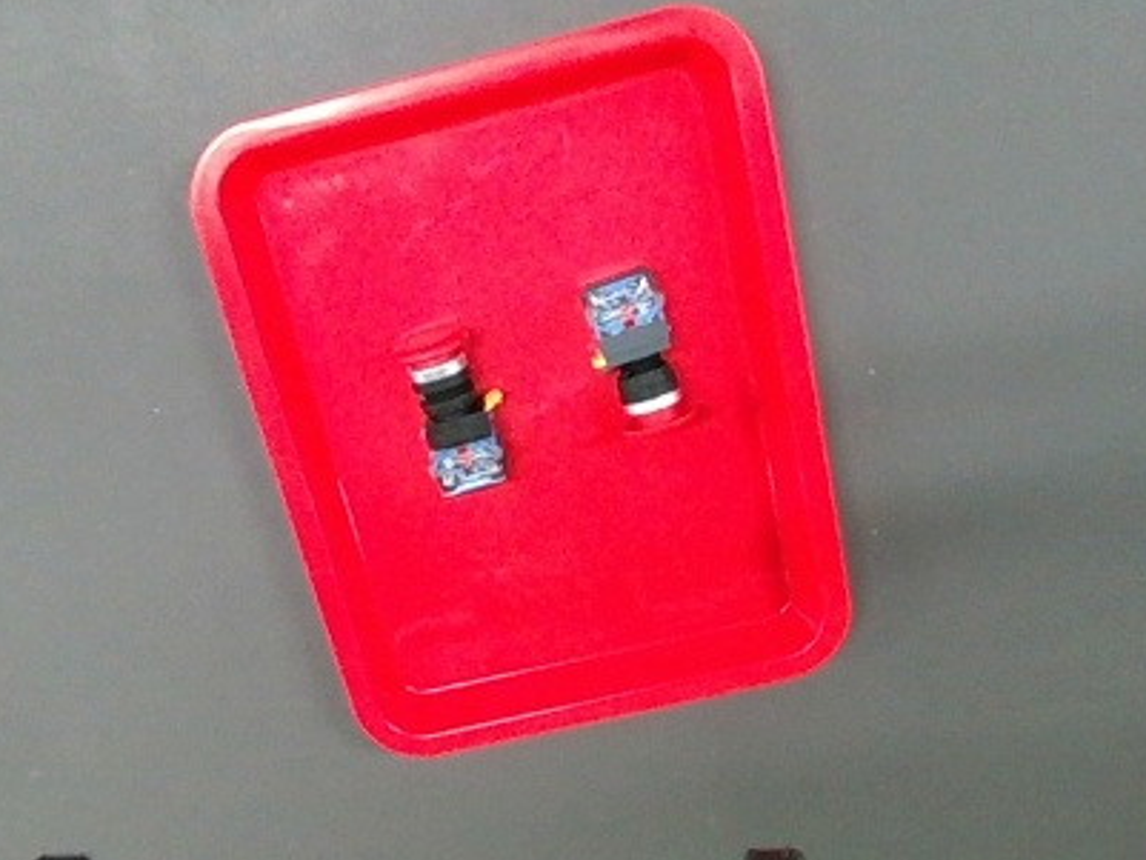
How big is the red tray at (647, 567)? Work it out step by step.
Physical span: about 33.1 cm
Edge pixels: (459, 67), (620, 712)
Span in pixels = sqrt((620 - 459)^2 + (712 - 67)^2) = 665 px
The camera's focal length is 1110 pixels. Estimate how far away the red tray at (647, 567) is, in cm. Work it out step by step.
Depth = focal length * physical span / span in pixels = 1110 * 33.1 / 665 = 55.2 cm
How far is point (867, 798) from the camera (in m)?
0.632
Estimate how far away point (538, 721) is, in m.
0.590
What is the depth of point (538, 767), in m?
0.627
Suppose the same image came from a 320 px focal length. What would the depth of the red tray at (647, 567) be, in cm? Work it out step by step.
Depth = focal length * physical span / span in pixels = 320 * 33.1 / 665 = 15.9 cm
